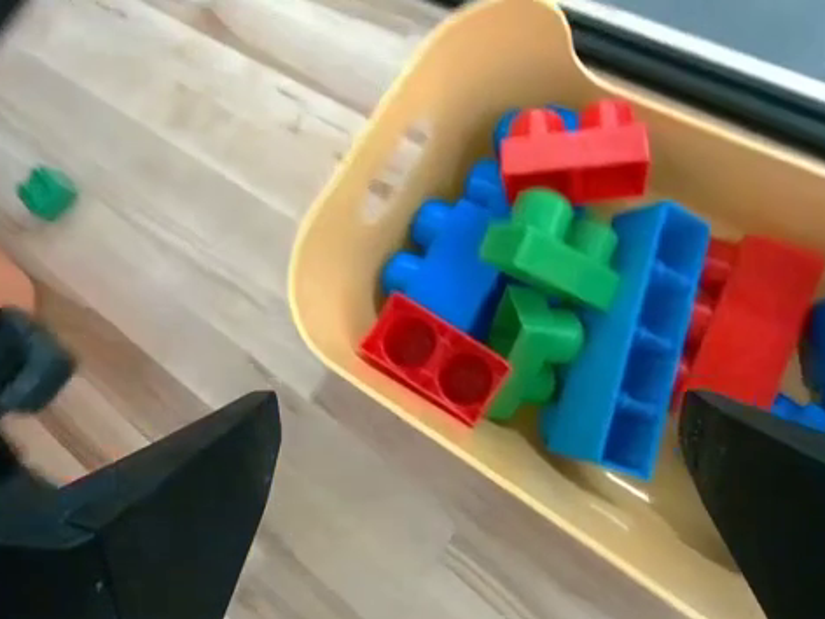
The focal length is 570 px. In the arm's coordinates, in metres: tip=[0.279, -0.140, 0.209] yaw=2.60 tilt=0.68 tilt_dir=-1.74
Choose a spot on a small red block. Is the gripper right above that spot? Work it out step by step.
Small red block: at (418, 350)
Going straight down, the gripper lands at: (556, 448)
Gap right in the image ≈ -0.060 m
Gap up in the image ≈ 0.045 m
Image right, in the arm's axes = (cos(yaw), sin(yaw)) = (cos(2.60), sin(2.60)) = (-0.857, 0.516)
Image up, in the arm's axes = (-sin(yaw), cos(yaw)) = (-0.516, -0.857)
Move = gap right × image right + gap up × image up = -0.060 × (-0.857, 0.516) + 0.045 × (-0.516, -0.857) = (0.028, -0.070) m
Target = tip + move = (0.279, -0.140) + (0.028, -0.070) = (0.307, -0.210) m
Distance to move = √(0.028² + (-0.070)²) = 0.075 m
Lined up (within 0.02 m)? 0.075 ≥ 0.02, so no
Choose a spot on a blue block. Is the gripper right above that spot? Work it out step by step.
Blue block: at (605, 418)
Going straight down, the gripper lands at: (556, 448)
Gap right in the image ≈ 0.023 m
Gap up in the image ≈ 0.012 m
Image right, in the arm's axes = (cos(yaw), sin(yaw)) = (cos(2.60), sin(2.60)) = (-0.857, 0.516)
Image up, in the arm's axes = (-sin(yaw), cos(yaw)) = (-0.516, -0.857)
Move = gap right × image right + gap up × image up = 0.023 × (-0.857, 0.516) + 0.012 × (-0.516, -0.857) = (-0.026, 0.002) m
Target = tip + move = (0.279, -0.140) + (-0.026, 0.002) = (0.253, -0.138) m
Distance to move = √((-0.026)² + 0.002²) = 0.026 m
Lined up (within 0.02 m)? 0.026 ≥ 0.02, so no
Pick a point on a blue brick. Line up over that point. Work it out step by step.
Blue brick: at (443, 278)
Going straight down, the gripper lands at: (556, 448)
Gap right in the image ≈ -0.048 m
Gap up in the image ≈ 0.081 m
Image right, in the arm's axes = (cos(yaw), sin(yaw)) = (cos(2.60), sin(2.60)) = (-0.857, 0.516)
Image up, in the arm's axes = (-sin(yaw), cos(yaw)) = (-0.516, -0.857)
Move = gap right × image right + gap up × image up = -0.048 × (-0.857, 0.516) + 0.081 × (-0.516, -0.857) = (-0.001, -0.094) m
Target = tip + move = (0.279, -0.140) + (-0.001, -0.094) = (0.278, -0.234) m
Distance to move = √((-0.001)² + (-0.094)²) = 0.094 m
Lined up before the move (within 0.02 m)? 0.094 ≥ 0.02, so no
